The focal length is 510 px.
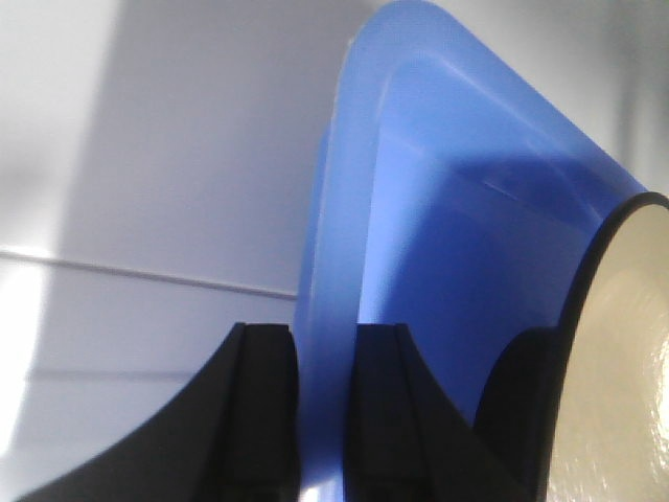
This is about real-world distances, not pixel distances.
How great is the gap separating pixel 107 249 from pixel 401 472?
162 millimetres

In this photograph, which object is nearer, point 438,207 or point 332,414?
point 332,414

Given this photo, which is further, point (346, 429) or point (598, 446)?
point (598, 446)

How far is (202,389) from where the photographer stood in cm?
7.9

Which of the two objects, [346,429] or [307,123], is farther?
[307,123]

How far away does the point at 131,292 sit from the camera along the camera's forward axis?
205mm

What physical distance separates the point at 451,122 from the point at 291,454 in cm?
13.0

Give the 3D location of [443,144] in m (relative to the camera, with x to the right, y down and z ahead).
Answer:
(0.044, -0.030, 0.189)

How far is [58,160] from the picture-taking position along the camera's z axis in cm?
18.4

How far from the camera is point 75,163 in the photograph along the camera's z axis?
187 millimetres

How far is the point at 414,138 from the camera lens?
0.189 meters

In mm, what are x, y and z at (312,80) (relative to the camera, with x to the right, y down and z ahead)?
(-5, -71, 249)

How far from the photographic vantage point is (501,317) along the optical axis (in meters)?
0.225

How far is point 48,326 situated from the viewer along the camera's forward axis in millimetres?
187

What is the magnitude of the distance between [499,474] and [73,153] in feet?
0.574

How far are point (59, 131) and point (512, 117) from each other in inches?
6.10

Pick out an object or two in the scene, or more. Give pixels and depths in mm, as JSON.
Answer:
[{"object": "disk", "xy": [628, 345], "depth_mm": 209}]

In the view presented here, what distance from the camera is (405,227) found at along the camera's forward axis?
20.0cm
